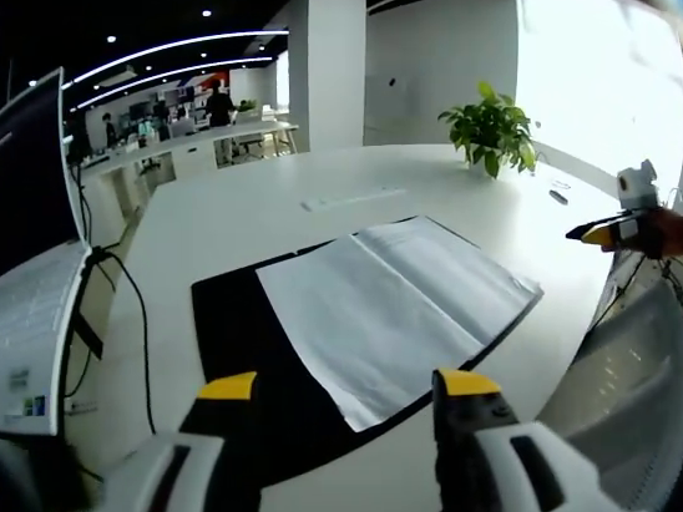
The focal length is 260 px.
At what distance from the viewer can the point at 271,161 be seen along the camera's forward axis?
3.278ft

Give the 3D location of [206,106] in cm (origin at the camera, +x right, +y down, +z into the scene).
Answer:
(-229.0, -251.5, 347.4)

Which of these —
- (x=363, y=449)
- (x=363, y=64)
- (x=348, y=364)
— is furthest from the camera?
(x=363, y=64)

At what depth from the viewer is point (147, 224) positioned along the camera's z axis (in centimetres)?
56.3

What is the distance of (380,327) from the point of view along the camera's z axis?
30.4 centimetres

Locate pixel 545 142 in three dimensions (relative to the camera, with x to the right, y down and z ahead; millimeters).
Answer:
(1871, -1046, 1704)

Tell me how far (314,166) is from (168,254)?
621 millimetres

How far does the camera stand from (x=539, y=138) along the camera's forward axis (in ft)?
5.721

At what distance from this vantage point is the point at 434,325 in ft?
0.978

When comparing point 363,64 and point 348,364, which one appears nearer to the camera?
point 348,364

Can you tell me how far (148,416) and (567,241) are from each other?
87.4cm

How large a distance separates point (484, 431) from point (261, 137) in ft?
14.254

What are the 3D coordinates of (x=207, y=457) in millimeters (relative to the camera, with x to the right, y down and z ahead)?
(-35, 52, 46)

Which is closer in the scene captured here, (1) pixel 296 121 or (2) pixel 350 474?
(2) pixel 350 474

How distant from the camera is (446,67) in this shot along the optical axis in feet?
7.253

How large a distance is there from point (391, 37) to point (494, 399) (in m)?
3.978

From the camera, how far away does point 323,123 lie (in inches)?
105.99

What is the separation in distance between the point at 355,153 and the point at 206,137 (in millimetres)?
1781

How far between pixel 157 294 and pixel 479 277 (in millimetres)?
516

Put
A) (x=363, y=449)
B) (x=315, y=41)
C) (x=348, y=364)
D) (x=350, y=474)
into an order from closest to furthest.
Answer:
(x=350, y=474) → (x=363, y=449) → (x=348, y=364) → (x=315, y=41)

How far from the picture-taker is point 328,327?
0.309m

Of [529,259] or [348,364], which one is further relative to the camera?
[529,259]

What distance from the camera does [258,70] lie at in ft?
17.958
